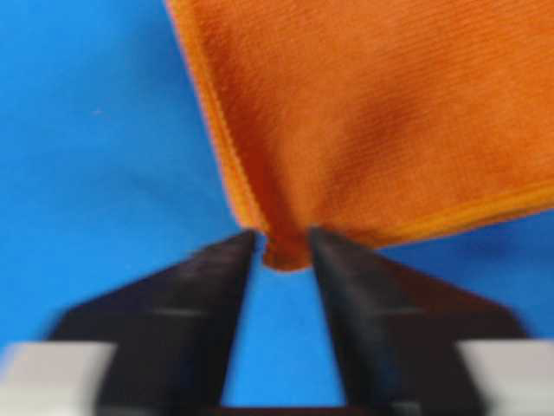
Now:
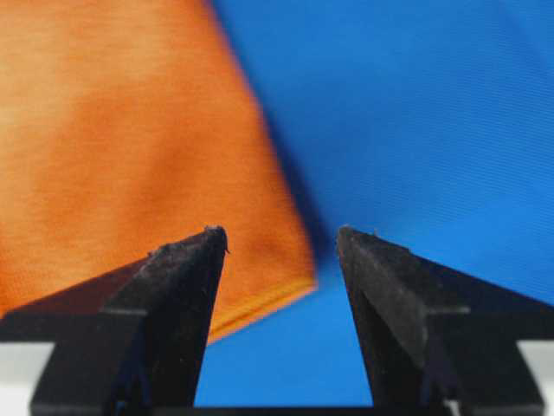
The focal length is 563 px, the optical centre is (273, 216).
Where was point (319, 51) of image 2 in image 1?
out of view
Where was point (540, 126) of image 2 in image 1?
out of view
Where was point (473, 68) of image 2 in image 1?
out of view
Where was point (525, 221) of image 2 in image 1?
out of view
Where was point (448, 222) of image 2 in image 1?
out of view
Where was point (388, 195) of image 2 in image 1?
out of view
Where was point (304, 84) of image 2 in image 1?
out of view
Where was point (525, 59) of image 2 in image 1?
out of view
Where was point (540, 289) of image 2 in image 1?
out of view
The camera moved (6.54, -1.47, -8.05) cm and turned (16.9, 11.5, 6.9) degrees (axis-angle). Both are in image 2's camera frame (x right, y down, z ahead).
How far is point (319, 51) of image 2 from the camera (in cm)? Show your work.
Same point in image 1: out of view, so can't triangulate
Depth by eye ≈ 26.1 cm
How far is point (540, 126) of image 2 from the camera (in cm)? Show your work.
Same point in image 1: out of view, so can't triangulate
Depth by eye ≈ 25.0 cm
